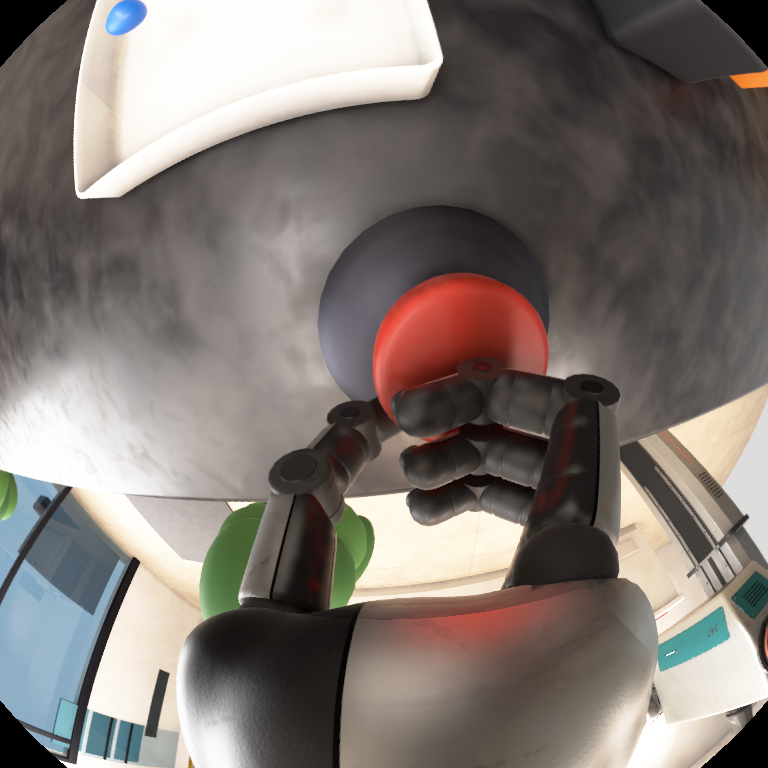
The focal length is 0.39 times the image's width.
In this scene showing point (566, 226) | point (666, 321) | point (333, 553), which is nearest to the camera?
point (333, 553)

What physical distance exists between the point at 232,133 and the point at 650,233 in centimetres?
23.9

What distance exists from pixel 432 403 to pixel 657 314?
0.644 feet

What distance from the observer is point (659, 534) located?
2226 mm

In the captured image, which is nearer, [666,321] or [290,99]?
[290,99]

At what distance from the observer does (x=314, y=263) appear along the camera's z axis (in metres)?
0.132

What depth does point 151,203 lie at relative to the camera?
0.107 meters

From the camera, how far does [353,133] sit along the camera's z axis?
0.102 metres

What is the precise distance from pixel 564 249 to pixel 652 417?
0.595 feet

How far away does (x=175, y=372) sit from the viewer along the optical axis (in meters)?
0.157

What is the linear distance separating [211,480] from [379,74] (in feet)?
0.879

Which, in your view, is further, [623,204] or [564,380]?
[623,204]

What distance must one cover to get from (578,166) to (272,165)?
0.156 meters

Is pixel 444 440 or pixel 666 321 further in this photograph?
pixel 666 321

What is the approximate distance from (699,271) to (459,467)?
24.6 centimetres

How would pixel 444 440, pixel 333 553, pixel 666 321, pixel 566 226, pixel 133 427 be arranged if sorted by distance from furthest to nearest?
pixel 133 427
pixel 666 321
pixel 566 226
pixel 444 440
pixel 333 553

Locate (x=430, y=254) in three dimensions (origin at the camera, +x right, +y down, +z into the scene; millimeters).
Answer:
(20, -55, 119)

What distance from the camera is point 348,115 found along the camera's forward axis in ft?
0.320

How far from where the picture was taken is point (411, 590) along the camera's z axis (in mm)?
1945

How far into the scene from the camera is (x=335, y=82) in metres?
0.069

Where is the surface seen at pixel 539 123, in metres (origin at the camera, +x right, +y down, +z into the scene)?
(0.078, -0.131, 0.096)

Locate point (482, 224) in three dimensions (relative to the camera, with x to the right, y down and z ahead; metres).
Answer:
(0.043, -0.070, 0.114)

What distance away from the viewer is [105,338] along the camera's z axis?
0.142 metres
